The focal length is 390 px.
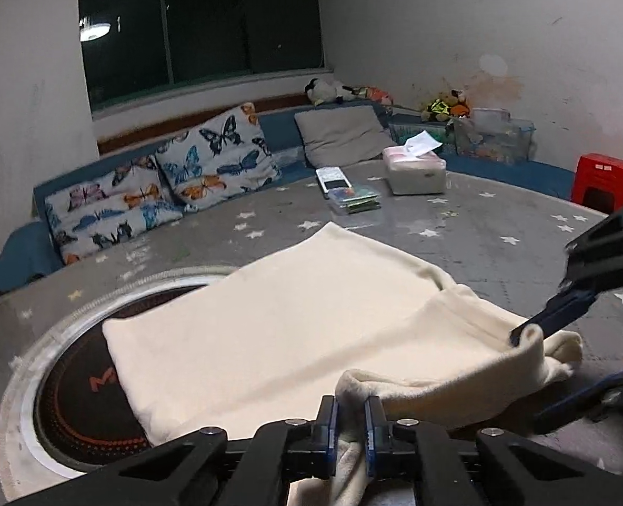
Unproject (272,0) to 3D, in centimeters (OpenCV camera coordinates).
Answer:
(-38.1, -217.5, 282.8)

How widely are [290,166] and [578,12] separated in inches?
76.42

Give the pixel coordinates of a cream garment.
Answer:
(296, 320)

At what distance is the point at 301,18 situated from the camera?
3.029m

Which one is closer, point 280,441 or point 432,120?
point 280,441

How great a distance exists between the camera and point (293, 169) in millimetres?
2308

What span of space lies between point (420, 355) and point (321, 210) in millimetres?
358

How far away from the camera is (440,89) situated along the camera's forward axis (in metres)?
2.429

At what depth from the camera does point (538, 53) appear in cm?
176.0

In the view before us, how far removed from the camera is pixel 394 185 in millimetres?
584

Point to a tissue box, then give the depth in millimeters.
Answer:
(414, 170), 571 millimeters

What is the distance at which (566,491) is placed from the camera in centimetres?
5.2

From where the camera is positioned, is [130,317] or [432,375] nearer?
[432,375]

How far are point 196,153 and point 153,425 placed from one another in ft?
6.309

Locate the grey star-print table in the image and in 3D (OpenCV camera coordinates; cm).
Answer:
(480, 235), at (19.4, -2.4, 42.5)

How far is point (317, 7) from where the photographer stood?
306.8 centimetres

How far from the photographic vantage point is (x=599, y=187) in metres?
1.462

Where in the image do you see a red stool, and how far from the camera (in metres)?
(604, 180), 1.433 metres

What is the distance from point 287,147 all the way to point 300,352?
7.219ft

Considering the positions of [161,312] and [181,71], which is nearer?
[161,312]

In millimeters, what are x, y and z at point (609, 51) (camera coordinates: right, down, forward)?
(1484, -1144, 1398)

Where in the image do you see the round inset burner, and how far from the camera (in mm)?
(70, 393), 270 mm
